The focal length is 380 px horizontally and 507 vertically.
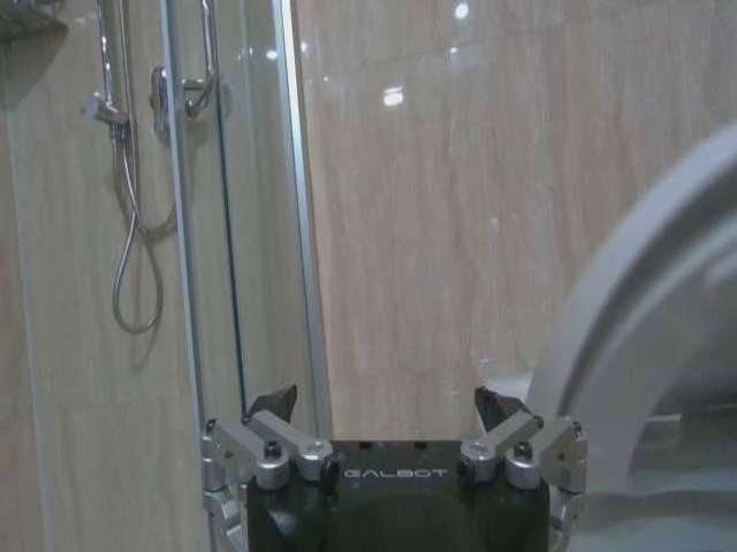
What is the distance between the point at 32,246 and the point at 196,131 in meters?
0.921

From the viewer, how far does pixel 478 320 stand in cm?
90.5

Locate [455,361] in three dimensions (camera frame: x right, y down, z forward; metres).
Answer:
(0.207, 0.145, 0.906)

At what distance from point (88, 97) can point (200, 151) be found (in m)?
0.822

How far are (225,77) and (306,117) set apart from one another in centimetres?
40.2

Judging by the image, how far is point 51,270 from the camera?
1.099 metres

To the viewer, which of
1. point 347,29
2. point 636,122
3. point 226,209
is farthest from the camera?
point 347,29

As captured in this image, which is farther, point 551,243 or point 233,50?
point 551,243

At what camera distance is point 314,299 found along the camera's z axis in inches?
38.09

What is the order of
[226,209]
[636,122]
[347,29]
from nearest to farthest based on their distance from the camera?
1. [226,209]
2. [636,122]
3. [347,29]

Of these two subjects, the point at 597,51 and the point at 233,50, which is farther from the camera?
the point at 597,51

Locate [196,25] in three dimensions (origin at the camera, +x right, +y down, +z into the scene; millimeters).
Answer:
(-271, -302, 587)

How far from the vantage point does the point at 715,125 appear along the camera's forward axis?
0.816 m

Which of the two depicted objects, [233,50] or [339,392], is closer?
[233,50]

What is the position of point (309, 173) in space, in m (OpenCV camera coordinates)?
(-0.160, -0.216, 0.993)

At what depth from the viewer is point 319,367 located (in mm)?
965

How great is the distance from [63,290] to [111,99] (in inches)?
17.36

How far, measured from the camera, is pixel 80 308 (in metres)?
1.078

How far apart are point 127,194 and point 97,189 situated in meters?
0.110

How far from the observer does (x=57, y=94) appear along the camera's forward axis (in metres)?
1.113

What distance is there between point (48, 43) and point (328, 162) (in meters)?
0.909

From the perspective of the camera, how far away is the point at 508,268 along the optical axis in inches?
35.39

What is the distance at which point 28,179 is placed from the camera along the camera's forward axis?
112.3 centimetres
